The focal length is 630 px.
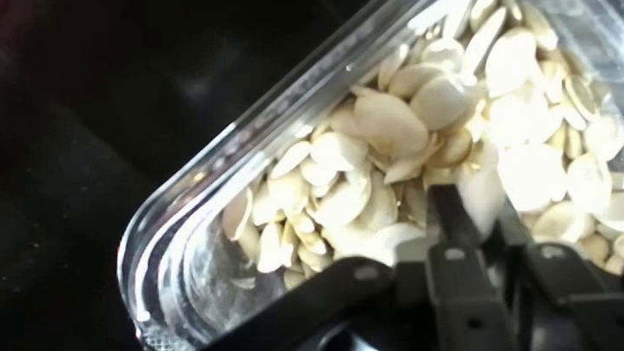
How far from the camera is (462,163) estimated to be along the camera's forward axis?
0.16 meters

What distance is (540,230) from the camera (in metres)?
0.17

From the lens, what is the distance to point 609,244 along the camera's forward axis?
0.18 m

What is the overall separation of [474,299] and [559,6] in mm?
79

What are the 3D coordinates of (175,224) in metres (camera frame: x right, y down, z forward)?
(-0.029, 0.010, 0.140)

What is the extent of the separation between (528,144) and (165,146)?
113 mm

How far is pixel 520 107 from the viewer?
159 millimetres

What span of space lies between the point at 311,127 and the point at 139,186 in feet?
0.25

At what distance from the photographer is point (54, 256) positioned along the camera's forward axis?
0.22m

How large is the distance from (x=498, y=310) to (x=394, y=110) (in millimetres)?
66

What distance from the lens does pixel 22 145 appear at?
0.20 metres

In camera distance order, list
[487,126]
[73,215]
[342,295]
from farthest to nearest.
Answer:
[73,215], [487,126], [342,295]

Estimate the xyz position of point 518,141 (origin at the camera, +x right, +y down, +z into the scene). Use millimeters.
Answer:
(55, -9, 163)

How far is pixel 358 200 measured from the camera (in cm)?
16.9

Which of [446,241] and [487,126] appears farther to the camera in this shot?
[487,126]

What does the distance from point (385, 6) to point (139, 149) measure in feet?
0.35

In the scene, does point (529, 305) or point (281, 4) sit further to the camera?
point (281, 4)

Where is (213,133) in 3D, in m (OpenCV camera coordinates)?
(-0.032, -0.014, 0.207)

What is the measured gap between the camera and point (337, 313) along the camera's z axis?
0.11 m

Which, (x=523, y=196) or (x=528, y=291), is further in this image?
(x=523, y=196)

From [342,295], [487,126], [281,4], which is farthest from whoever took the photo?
[281,4]

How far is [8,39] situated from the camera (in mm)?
191
